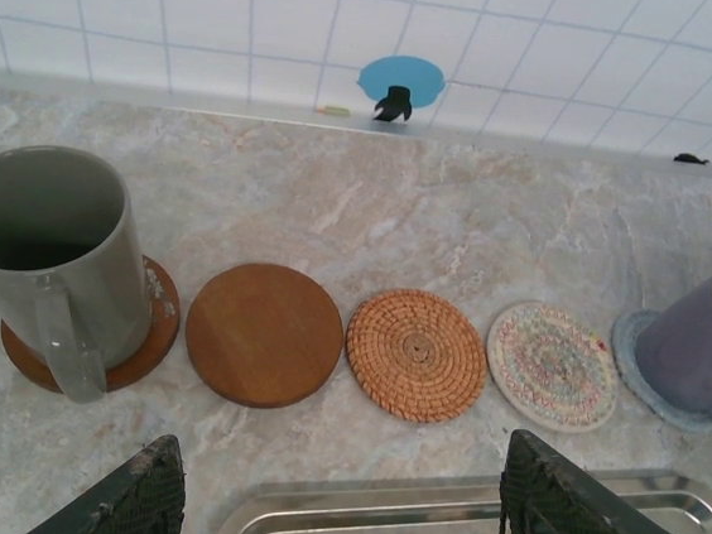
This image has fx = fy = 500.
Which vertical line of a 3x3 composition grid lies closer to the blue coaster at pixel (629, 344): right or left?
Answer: right
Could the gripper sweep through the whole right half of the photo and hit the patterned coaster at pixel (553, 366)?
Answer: yes
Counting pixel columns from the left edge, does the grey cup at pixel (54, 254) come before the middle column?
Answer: yes
